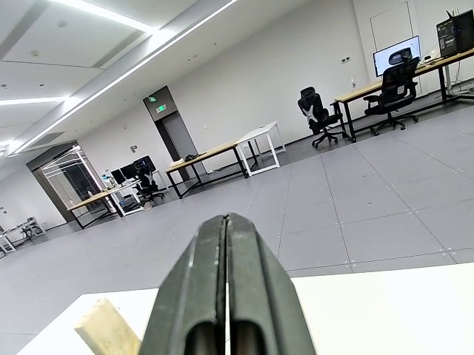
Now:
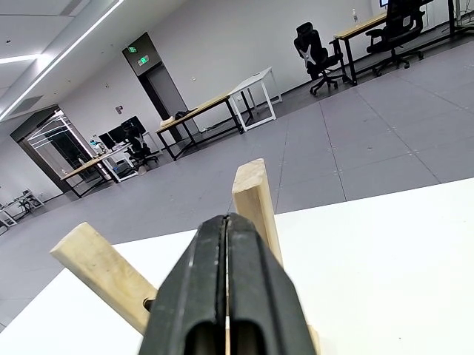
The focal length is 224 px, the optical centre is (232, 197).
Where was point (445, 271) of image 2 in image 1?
out of view
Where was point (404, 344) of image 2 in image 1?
out of view
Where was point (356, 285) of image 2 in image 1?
out of view
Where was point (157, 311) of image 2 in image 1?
on the gripper
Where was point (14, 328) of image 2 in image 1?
out of view
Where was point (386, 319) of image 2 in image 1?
out of view
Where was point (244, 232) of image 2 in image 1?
on the gripper
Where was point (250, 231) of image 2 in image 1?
on the gripper
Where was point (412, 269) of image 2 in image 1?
out of view
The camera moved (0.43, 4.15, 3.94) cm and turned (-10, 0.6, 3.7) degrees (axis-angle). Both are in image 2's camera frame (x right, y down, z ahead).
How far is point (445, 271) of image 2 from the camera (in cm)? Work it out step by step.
In image 1: out of view, so can't triangulate
Depth by eye ≈ 25.5 cm
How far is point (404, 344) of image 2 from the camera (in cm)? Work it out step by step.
In image 1: out of view, so can't triangulate
Depth by eye ≈ 22.1 cm
